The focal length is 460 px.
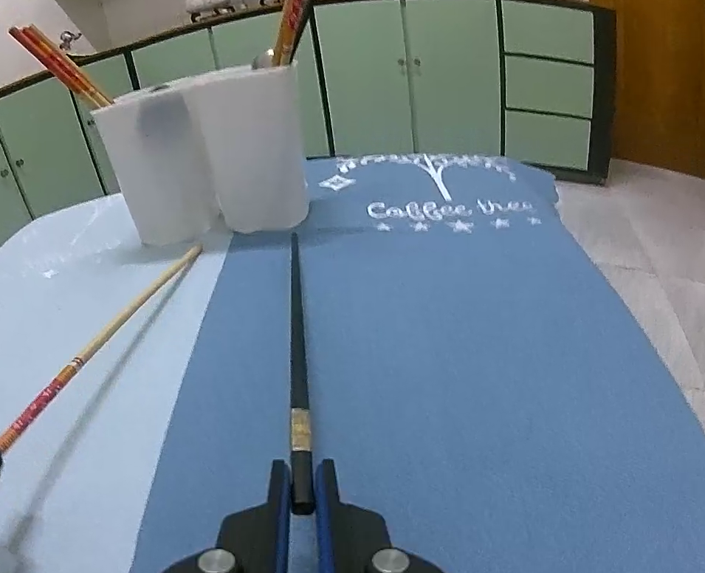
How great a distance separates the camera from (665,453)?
0.153 metres

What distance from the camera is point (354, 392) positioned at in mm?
196

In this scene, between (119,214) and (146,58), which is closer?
(119,214)

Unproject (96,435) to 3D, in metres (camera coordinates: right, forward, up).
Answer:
(-0.122, 0.182, -0.068)

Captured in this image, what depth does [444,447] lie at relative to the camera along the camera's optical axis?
6.63 inches

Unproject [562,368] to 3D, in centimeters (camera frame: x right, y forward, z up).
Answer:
(10.2, 19.9, -3.5)

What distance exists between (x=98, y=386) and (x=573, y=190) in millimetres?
1873

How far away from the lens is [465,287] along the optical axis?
0.259m

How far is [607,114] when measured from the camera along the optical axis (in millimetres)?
1539

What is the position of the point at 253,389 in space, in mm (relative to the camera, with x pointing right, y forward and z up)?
(-45, 201, -47)

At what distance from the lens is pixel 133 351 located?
234mm

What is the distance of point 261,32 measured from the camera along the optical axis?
1.695 meters

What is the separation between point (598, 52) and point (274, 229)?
1737 millimetres

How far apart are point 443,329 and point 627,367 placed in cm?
10.0

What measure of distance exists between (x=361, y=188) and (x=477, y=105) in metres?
1.542

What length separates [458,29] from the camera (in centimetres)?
153.0

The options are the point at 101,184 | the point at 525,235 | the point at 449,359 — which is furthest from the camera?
the point at 101,184

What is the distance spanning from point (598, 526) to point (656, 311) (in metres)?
1.166

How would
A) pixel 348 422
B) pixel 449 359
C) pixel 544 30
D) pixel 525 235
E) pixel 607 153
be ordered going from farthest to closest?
pixel 607 153, pixel 544 30, pixel 525 235, pixel 449 359, pixel 348 422

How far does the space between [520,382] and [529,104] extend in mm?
1757

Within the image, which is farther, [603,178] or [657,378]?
[603,178]

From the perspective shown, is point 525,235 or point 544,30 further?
point 544,30

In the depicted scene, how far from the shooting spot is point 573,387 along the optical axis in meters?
0.189
